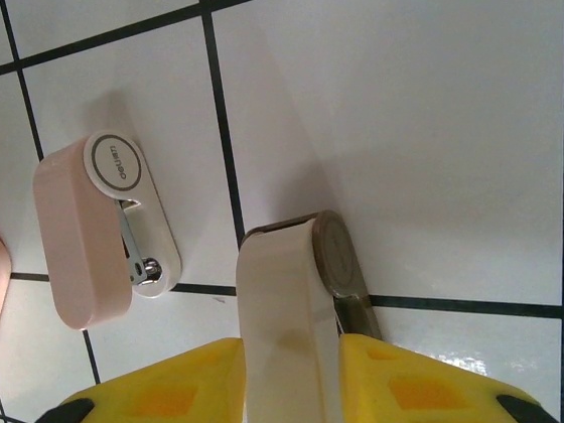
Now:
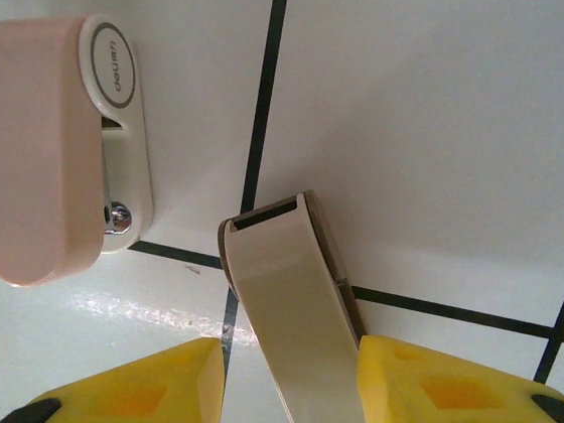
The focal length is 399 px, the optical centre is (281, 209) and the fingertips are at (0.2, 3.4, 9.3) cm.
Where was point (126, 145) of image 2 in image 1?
[144, 215]
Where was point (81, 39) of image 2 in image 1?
[84, 154]
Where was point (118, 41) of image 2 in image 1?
[118, 144]
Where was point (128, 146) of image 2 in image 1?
[146, 215]
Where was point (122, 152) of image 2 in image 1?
[143, 221]
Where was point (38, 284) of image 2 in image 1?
[88, 326]
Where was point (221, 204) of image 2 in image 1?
[224, 243]
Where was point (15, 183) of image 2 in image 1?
[63, 261]
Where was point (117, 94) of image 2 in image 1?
[123, 181]
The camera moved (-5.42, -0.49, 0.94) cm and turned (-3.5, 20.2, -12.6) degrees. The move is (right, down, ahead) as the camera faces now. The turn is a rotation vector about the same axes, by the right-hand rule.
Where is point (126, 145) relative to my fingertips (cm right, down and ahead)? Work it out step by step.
Match in image 1: (144, 215)
Lens distortion: small
Corrected for the turn = (144, 215) rotated by (3.5, -20.2, 12.6) degrees = (-38, 135)
Shift in x = -38 − 126 = -164 px
Pixels from centre = -38 − 281 = -319 px
Depth = (focal length × move right − pixels from centre × move ahead) ÷ shift = (399 × (-5.42) − (-319) × 0.94) ÷ (-164) = (-2162.58 − (-299.86)) ÷ (-164) = -1862.72 ÷ (-164) = 11.4 cm
Right of the camera = (x − centre x) × depth ÷ focal length = (126 − 281) × 11.4 ÷ 399 = -4.4 cm
Down from the camera = (y − centre y) × depth ÷ focal length = (145 − 209) × 11.4 ÷ 399 = -1.8 cm
Offset = (right, down, depth) − fingertips = (-4.4, -1.8, 11.4) − (0.2, 3.4, 9.3) = (-4.6, -5.2, 2.1) cm
Is that point where the fingertips would close? no
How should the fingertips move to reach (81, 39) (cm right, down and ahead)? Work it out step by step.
Match in image 1: (84, 154)
Lens distortion: small
Corrected for the turn = (84, 154) rotated by (3.5, -20.2, 12.6) degrees = (-115, 35)
Shift in x = -115 − 81 = -196 px
Pixels from centre = -115 − 281 = -396 px
Depth = (focal length × move right − pixels from centre × move ahead) ÷ shift = (399 × (-5.42) − (-396) × 0.94) ÷ (-196) = (-2162.58 − (-372.24)) ÷ (-196) = -1790.34 ÷ (-196) = 9.1 cm
Right of the camera = (x − centre x) × depth ÷ focal length = (81 − 281) × 9.1 ÷ 399 = -4.6 cm
Down from the camera = (y − centre y) × depth ÷ focal length = (39 − 209) × 9.1 ÷ 399 = -3.9 cm
Offset = (right, down, depth) − fingertips = (-4.6, -3.9, 9.1) − (0.2, 3.4, 9.3) = (-4.8, -7.3, -0.2) cm
Is that point where the fingertips would close? no
